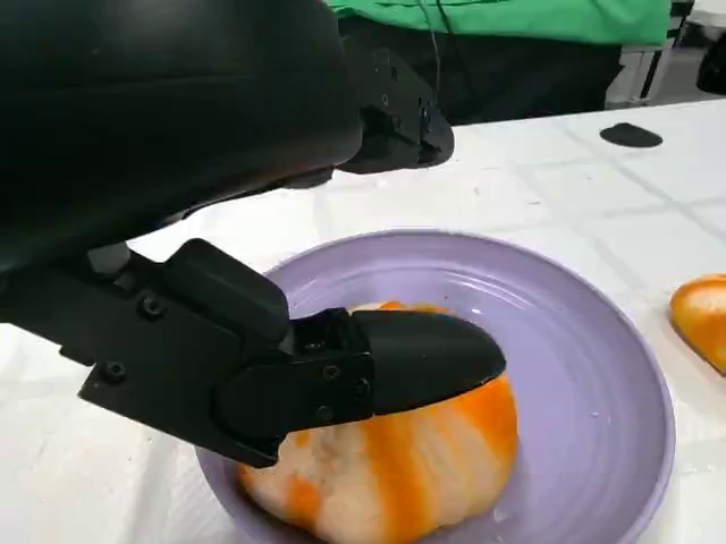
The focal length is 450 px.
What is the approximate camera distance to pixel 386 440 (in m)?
0.136

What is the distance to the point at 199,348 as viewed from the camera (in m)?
0.088

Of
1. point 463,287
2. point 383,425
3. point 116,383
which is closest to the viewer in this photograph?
point 116,383

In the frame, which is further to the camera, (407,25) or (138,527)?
(407,25)

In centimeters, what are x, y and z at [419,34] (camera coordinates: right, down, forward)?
(6.8, -32.4, 59.8)

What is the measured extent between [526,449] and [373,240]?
0.141m

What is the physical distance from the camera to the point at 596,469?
6.85 inches

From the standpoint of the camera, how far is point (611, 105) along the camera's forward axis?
69.4cm

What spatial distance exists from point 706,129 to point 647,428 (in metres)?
0.448

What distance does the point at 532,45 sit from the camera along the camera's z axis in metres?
0.624

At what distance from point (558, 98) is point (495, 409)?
2.142 ft

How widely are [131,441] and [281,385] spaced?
0.482 feet

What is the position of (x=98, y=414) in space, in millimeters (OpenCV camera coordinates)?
(-129, 68, 212)

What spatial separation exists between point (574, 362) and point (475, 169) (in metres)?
0.241

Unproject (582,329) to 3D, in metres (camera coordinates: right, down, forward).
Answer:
(0.108, 0.028, 0.225)

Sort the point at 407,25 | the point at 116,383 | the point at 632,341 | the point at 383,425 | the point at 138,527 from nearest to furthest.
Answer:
the point at 116,383, the point at 383,425, the point at 138,527, the point at 632,341, the point at 407,25

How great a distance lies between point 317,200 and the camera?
37.6cm

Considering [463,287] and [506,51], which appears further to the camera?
[506,51]

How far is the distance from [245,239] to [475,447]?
238 millimetres

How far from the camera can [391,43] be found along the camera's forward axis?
0.602m

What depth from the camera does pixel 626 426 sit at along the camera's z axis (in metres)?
0.181

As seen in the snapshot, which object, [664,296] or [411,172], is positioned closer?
[664,296]

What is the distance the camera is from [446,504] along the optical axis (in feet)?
0.469
